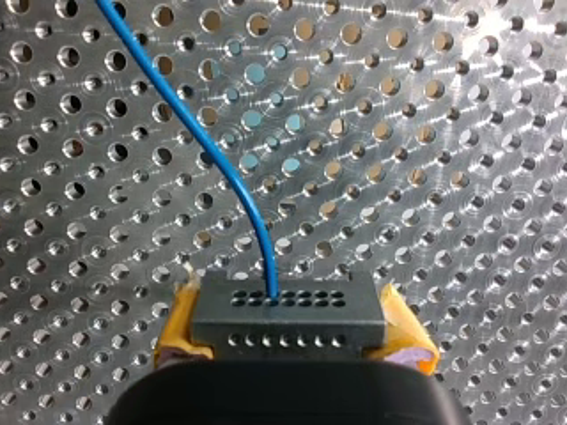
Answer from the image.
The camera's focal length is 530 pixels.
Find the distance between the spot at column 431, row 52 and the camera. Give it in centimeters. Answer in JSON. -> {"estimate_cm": 26.9}
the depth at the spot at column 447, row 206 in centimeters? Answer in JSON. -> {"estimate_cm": 29.5}
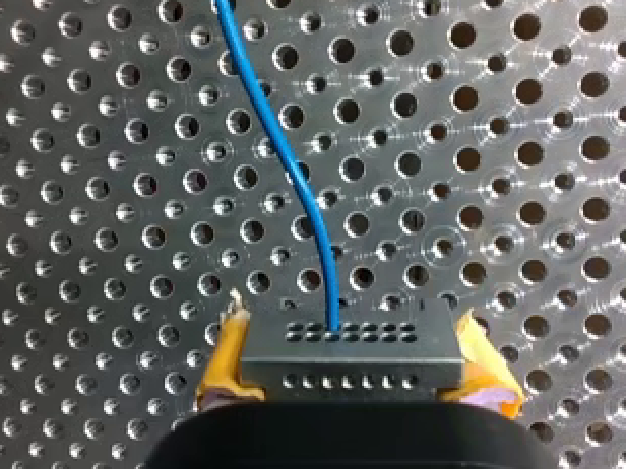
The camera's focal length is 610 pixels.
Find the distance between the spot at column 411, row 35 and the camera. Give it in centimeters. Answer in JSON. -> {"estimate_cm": 20.5}
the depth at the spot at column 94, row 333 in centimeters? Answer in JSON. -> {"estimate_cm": 25.4}
